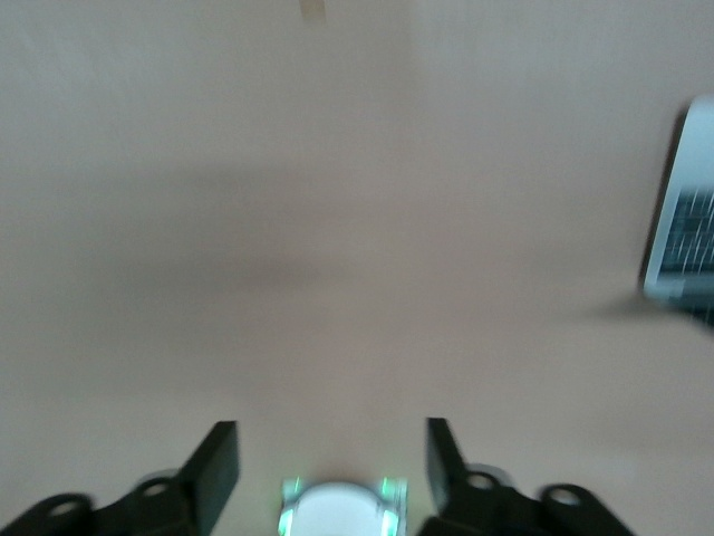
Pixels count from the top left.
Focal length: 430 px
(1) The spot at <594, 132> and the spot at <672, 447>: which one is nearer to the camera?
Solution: the spot at <594, 132>
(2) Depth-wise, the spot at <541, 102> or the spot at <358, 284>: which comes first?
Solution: the spot at <541, 102>
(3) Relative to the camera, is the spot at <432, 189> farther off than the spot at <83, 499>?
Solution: yes
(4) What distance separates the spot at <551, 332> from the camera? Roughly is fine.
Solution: 546 millimeters
